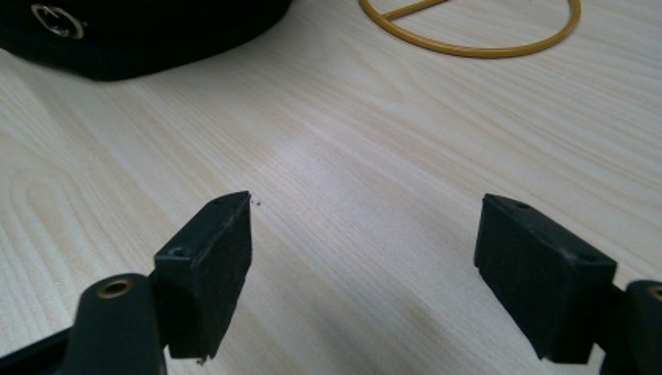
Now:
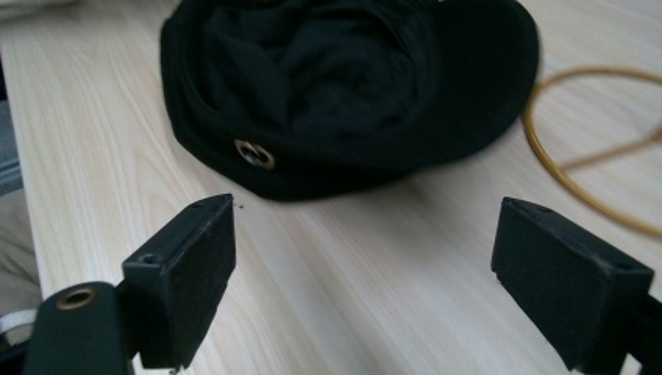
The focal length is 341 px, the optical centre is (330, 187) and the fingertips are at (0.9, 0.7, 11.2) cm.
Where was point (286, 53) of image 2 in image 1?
out of view
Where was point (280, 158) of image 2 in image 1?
[87, 23]
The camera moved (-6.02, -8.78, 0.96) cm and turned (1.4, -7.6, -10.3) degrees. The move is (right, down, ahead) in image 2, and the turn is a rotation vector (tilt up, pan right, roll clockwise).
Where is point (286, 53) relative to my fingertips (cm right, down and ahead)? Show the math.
In image 1: out of view, so can't triangulate
Depth ≈ 24.2 cm
Right of the camera = (x − centre x) × depth ÷ focal length = (286 − 330) × 24.2 ÷ 341 = -3.1 cm
Down from the camera = (y − centre y) × depth ÷ focal length = (53 − 187) × 24.2 ÷ 341 = -9.5 cm
Offset = (right, down, depth) − fingertips = (-3.1, -9.5, 24.2) − (0.9, 0.7, 11.2) = (-4.0, -10.2, 13.0) cm
Between the fingers? no
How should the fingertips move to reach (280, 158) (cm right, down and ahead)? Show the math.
In image 1: (87, 23)
Lens distortion: small
Corrected for the turn = (87, 23) rotated by (-1.4, 7.6, 10.3) degrees = (180, 11)
Shift in y = 11 − 158 = -147 px
Pixels from centre = 11 − 187 = -176 px
Depth = (focal length × move down − pixels from centre × move ahead) ÷ shift = (341 × (-8.78) − (-176) × 0.96) ÷ (-147) = (-2993.98 − (-168.96)) ÷ (-147) = -2825.02 ÷ (-147) = 19.2 cm
Right of the camera = (x − centre x) × depth ÷ focal length = (280 − 330) × 19.2 ÷ 341 = -2.8 cm
Down from the camera = (y − centre y) × depth ÷ focal length = (158 − 187) × 19.2 ÷ 341 = -1.6 cm
Offset = (right, down, depth) − fingertips = (-2.8, -1.6, 19.2) − (0.9, 0.7, 11.2) = (-3.7, -2.3, 8.0) cm
Between the fingers? no
